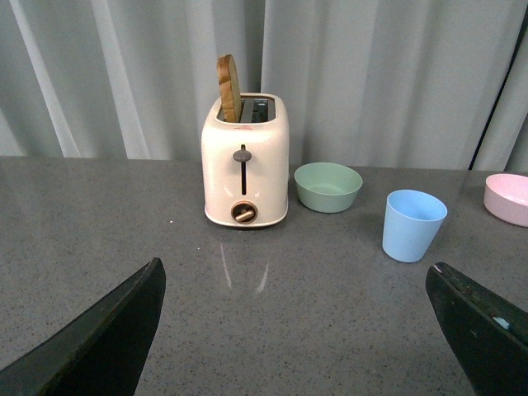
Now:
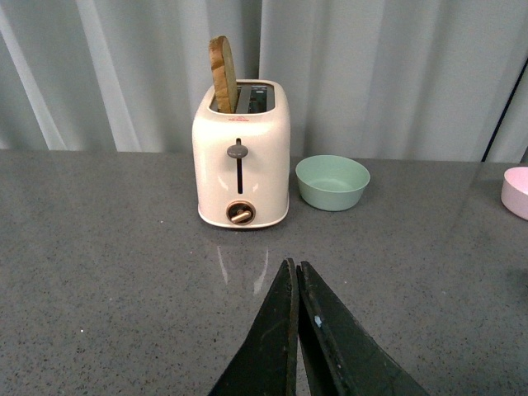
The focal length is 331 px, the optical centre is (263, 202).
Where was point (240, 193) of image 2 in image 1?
[244, 194]
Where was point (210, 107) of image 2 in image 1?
[217, 117]
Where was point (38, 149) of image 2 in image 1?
[54, 156]
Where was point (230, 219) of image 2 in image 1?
[234, 218]
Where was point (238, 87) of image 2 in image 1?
[242, 100]
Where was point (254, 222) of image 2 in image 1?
[256, 221]
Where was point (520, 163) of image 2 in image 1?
[503, 171]
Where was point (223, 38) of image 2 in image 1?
[230, 56]
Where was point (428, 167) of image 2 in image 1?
[418, 175]
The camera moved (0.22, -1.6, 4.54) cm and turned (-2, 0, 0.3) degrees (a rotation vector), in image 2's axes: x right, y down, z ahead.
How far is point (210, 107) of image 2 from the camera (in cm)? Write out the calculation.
Match in image 1: (217, 117)
Lens distortion: small
With the camera's turn undone = (217, 117) rotated by (2, 0, -0.3) degrees = (216, 105)
Parallax in x = 216 - 210 = 6 px, too small to triangulate
Estimated depth ≈ 44.5 cm
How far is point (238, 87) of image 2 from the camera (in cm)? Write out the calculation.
Match in image 1: (242, 100)
Lens distortion: small
With the camera's turn undone = (242, 100) rotated by (2, 0, -0.3) degrees = (241, 87)
Parallax in x = 241 - 238 = 3 px, too small to triangulate
Estimated depth ≈ 54.1 cm
